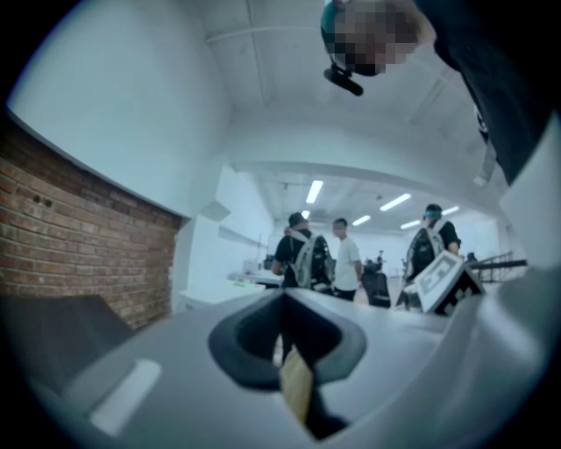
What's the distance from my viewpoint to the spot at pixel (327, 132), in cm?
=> About 135 cm.
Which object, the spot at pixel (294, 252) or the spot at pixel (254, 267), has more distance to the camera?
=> The spot at pixel (254, 267).
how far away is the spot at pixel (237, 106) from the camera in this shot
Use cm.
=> About 146 cm.
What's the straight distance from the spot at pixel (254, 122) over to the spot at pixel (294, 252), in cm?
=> About 166 cm.
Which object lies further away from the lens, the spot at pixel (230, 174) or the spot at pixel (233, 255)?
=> The spot at pixel (233, 255).
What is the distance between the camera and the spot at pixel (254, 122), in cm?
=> About 144 cm.
